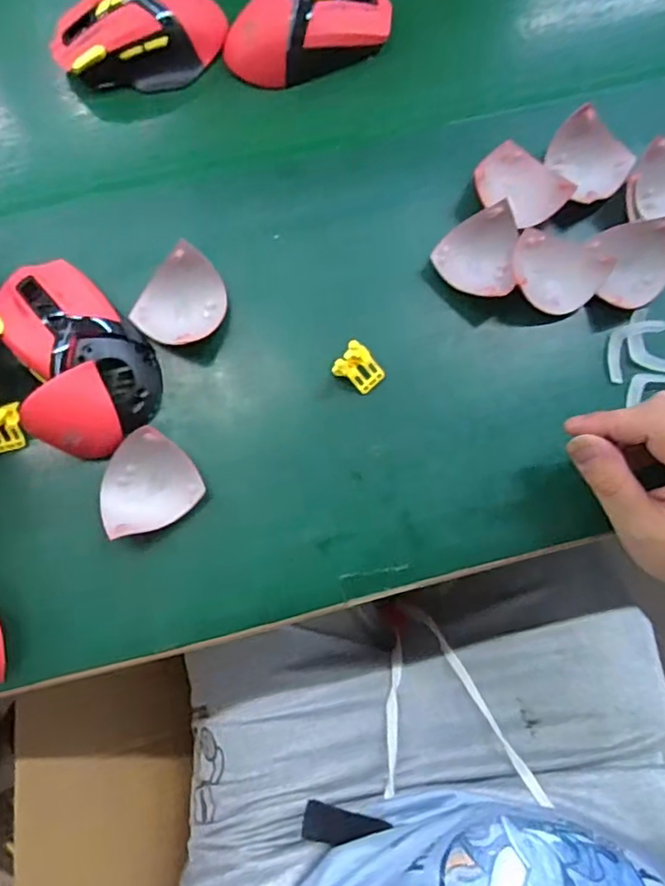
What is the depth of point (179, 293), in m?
0.37
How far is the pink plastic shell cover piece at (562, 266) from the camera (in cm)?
39.2
